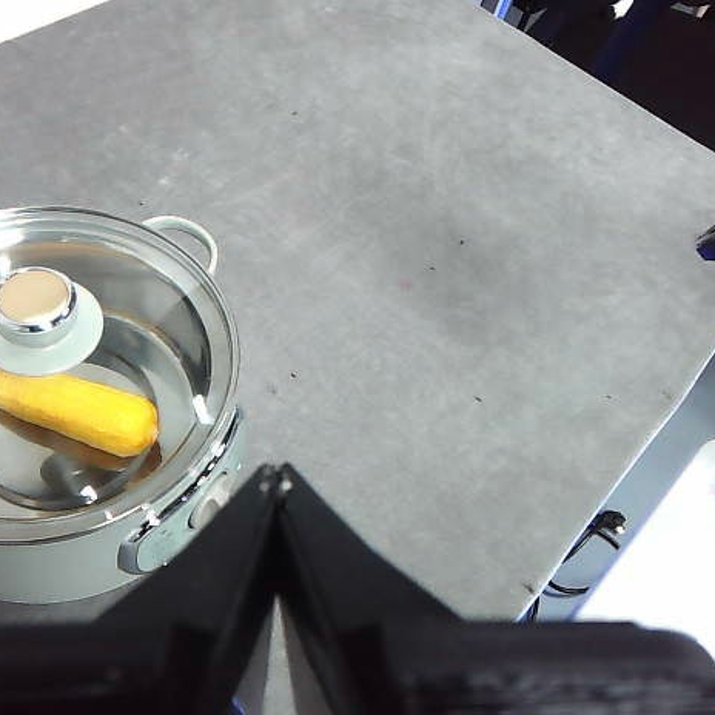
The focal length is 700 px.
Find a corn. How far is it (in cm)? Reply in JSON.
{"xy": [65, 410], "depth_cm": 48.3}
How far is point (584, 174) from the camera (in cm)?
79.5
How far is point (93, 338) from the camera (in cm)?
40.4
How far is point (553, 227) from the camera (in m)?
0.74
